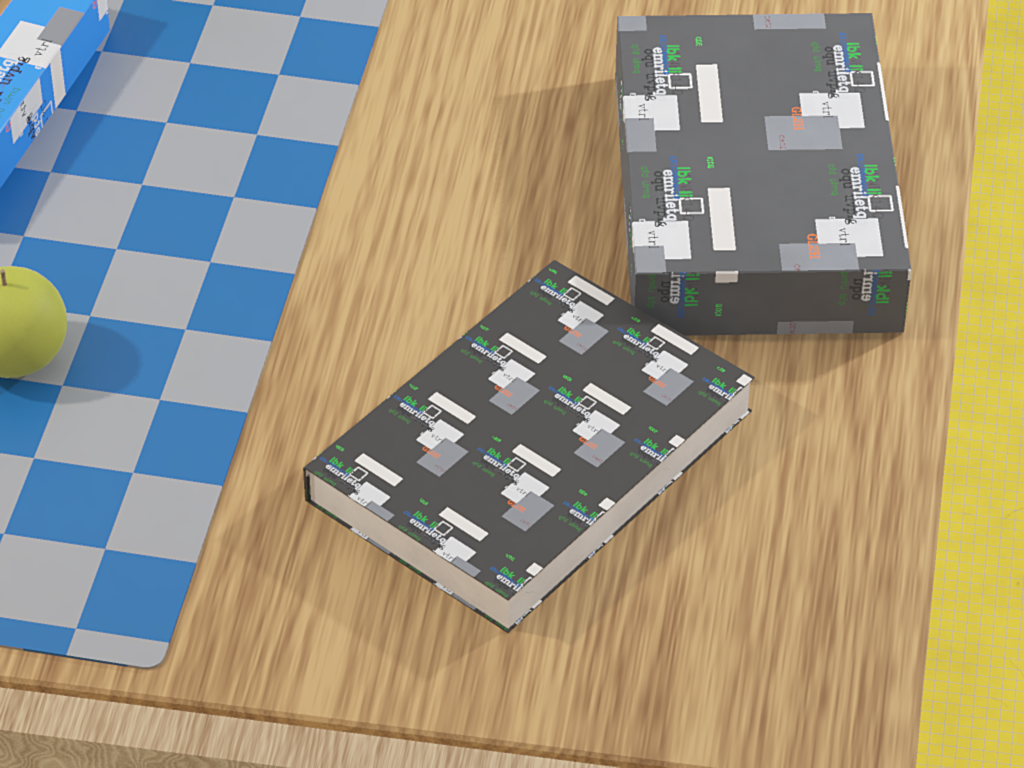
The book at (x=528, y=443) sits 1.7 m from the camera.
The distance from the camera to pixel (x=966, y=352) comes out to 2.7 m.
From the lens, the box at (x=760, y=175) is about 1.9 m away.
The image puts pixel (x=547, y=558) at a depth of 1.7 m.
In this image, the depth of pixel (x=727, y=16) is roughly 2.0 m.
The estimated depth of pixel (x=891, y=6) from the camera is 2.0 m.
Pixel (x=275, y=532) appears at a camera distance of 1.7 m.
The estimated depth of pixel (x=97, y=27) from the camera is 2.0 m.
